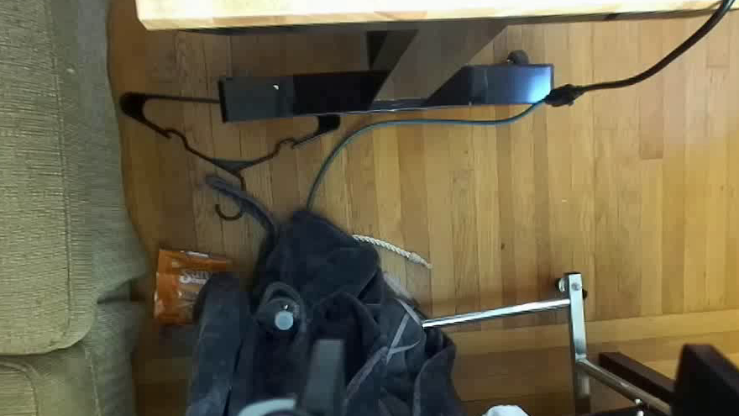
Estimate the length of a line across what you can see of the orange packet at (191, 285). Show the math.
True span ≈ 14.2 cm
Edge pixels: (188, 323), (195, 251)
Span in pixels = √((195 - 188)² + (323 - 251)²) = 72 px
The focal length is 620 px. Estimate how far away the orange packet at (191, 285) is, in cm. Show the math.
Depth = focal length · true span / span in pixels = 620 · 14.2 / 72 = 122.3 cm
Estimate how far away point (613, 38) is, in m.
1.280
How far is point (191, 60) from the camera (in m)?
1.161
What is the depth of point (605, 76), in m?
1.289
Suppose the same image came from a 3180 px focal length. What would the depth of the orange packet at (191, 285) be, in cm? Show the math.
Depth = focal length · true span / span in pixels = 3180 · 14.2 / 72 = 627.2 cm
